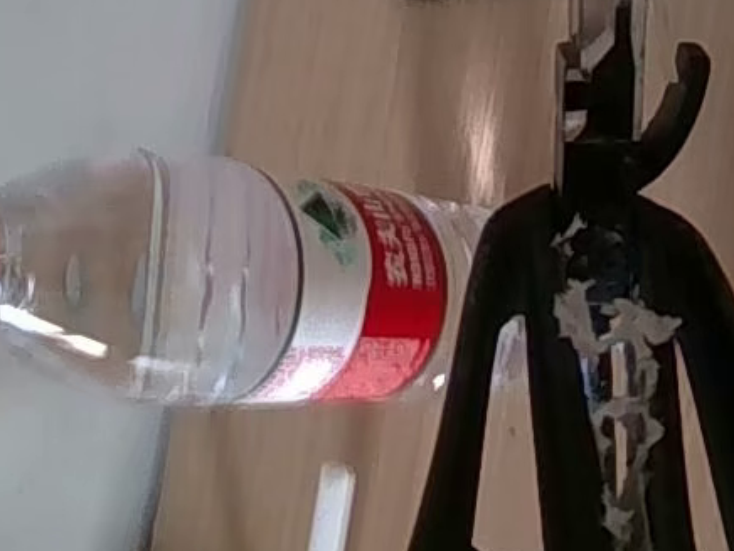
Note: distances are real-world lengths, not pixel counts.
Pixel (376, 449) and pixel (192, 201) sit about 0.181 metres from each other.
Pixel (100, 411) and pixel (401, 54) sit about 0.209 metres from each other.
Pixel (261, 31) and pixel (310, 267) sit about 0.235 metres from each other.
The camera sees pixel (100, 411) at a depth of 0.502 metres.
Of the two, pixel (310, 267) and pixel (450, 58), the farther is pixel (450, 58).
